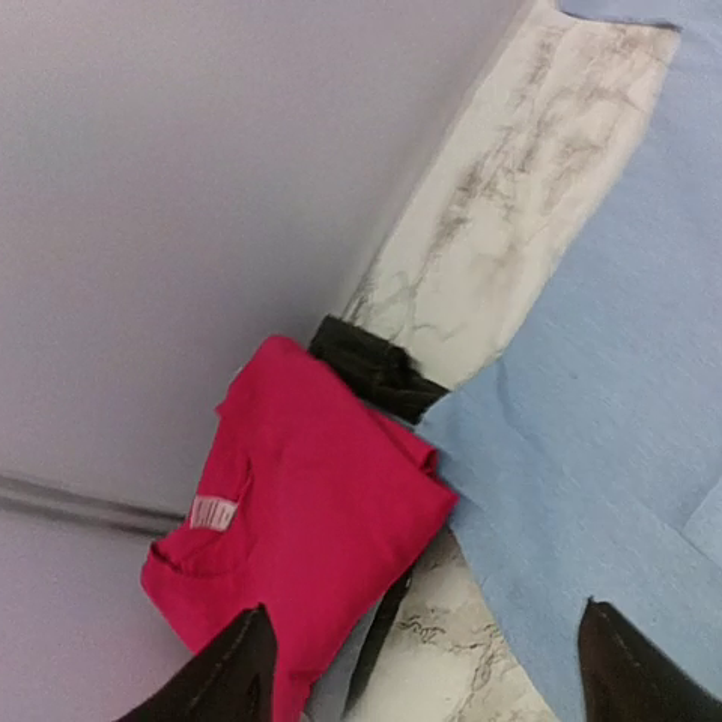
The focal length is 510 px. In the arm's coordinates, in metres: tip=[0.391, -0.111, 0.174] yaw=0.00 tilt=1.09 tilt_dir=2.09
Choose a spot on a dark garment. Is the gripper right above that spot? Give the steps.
Dark garment: pixel (384, 369)
Spot straight below the gripper: (676, 593)
Offset right in the picture ≈ -0.173 m
Offset up in the picture ≈ 0.166 m
Picture right, in the arm's axes = (cos(yaw), sin(yaw)) = (cos(0.00), sin(0.00)) = (1.000, 0.000)
Picture up, in the arm's axes = (-sin(yaw), cos(yaw)) = (0.000, 1.000)
Move = offset right · picture right + offset up · picture up = -0.173 · (1.000, 0.000) + 0.166 · (0.000, 1.000) = (-0.173, 0.166) m
Target = tip + move = (0.391, -0.111) + (-0.173, 0.166) = (0.218, 0.055) m
Distance to move = √((-0.173)² + 0.166²) = 0.240 m
Lined up (within 0.02 m)? 0.240 ≥ 0.02, so no
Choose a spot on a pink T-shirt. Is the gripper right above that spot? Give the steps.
Pink T-shirt: pixel (309, 513)
Spot straight below the gripper: (676, 593)
Offset right in the picture ≈ -0.189 m
Offset up in the picture ≈ 0.059 m
Picture right, in the arm's axes = (cos(yaw), sin(yaw)) = (cos(0.00), sin(0.00)) = (1.000, 0.000)
Picture up, in the arm's axes = (-sin(yaw), cos(yaw)) = (0.000, 1.000)
Move = offset right · picture right + offset up · picture up = -0.189 · (1.000, 0.000) + 0.059 · (0.000, 1.000) = (-0.189, 0.059) m
Target = tip + move = (0.391, -0.111) + (-0.189, 0.059) = (0.202, -0.052) m
Distance to move = √((-0.189)² + 0.059²) = 0.198 m
Lined up (within 0.02 m)? 0.198 ≥ 0.02, so no
